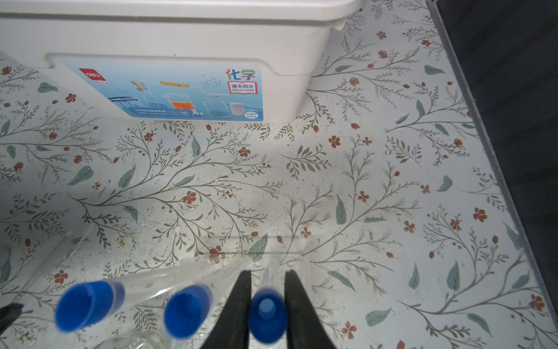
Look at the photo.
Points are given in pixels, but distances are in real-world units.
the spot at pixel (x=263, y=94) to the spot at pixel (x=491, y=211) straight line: 12 inches
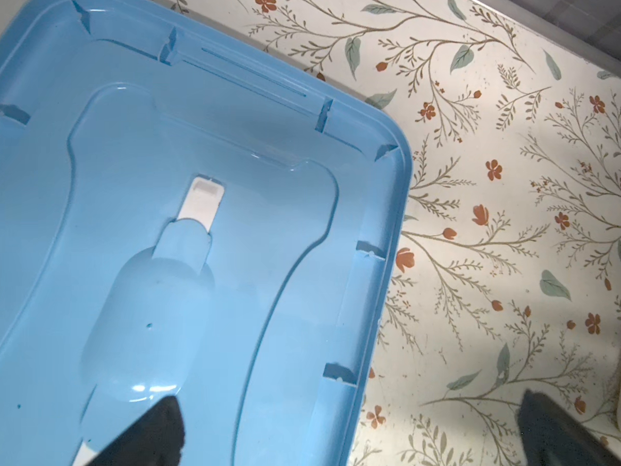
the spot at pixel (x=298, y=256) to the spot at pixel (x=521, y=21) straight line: 12 inches
